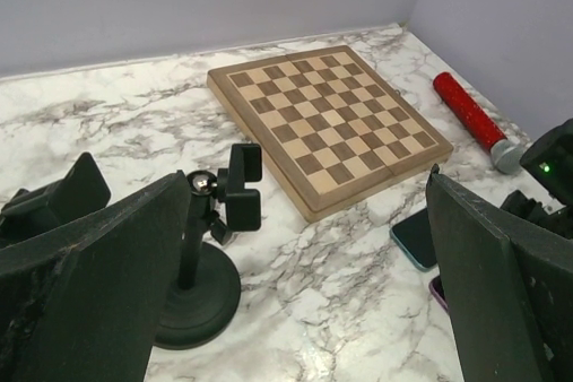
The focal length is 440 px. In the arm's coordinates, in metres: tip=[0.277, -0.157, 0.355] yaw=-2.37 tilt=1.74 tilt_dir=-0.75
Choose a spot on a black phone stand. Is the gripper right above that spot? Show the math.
Black phone stand: at (202, 298)
Where the gripper would land: below the picture
Gap right in the picture ≈ -0.030 m
Gap up in the picture ≈ 0.121 m
Picture right, in the arm's axes = (cos(yaw), sin(yaw)) = (cos(-2.37), sin(-2.37)) = (-0.717, -0.697)
Picture up, in the arm's axes = (-sin(yaw), cos(yaw)) = (0.697, -0.717)
Move = gap right × picture right + gap up × picture up = -0.030 × (-0.717, -0.697) + 0.121 × (0.697, -0.717) = (0.106, -0.066) m
New position = tip + move = (0.277, -0.157) + (0.106, -0.066) = (0.383, -0.223) m
Length of the move = √(0.106² + (-0.066)²) = 0.125 m
Lined up (within 0.02 m)? 0.125 ≥ 0.02, so no
